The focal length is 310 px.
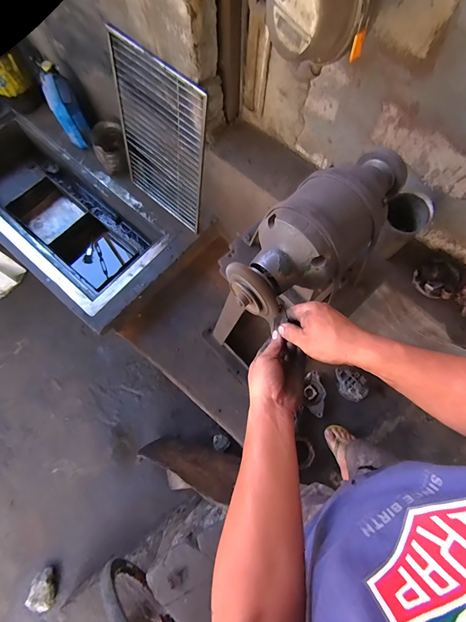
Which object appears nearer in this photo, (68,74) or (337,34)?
(337,34)

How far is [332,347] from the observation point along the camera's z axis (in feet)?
1.41

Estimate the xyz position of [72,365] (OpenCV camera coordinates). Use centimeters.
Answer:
(-113.4, 38.4, 220.4)

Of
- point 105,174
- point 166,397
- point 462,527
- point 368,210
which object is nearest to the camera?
point 462,527

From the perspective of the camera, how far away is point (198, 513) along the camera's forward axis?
4.884 ft

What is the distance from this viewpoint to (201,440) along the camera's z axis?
2195mm

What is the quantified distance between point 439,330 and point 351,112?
0.70 meters

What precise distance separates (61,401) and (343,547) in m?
2.28

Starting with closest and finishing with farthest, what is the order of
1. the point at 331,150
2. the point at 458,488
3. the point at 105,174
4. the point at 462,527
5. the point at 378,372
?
1. the point at 462,527
2. the point at 458,488
3. the point at 378,372
4. the point at 331,150
5. the point at 105,174

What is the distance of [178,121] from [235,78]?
0.737 feet

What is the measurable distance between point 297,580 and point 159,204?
1.48m

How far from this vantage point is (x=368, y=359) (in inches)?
16.14

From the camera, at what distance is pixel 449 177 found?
2.686 ft

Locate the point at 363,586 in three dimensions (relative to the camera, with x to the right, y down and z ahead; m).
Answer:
(0.101, 0.214, 0.242)

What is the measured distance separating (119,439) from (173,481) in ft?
1.44

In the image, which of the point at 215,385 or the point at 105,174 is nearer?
the point at 215,385

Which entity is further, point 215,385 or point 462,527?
point 215,385

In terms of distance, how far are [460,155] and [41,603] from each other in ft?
9.13

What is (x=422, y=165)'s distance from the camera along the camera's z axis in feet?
2.78

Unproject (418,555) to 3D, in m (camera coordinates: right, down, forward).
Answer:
(0.154, 0.203, 0.259)

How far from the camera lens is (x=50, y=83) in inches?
50.91

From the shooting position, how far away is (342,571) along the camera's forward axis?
0.27 m

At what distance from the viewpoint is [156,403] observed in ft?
7.42
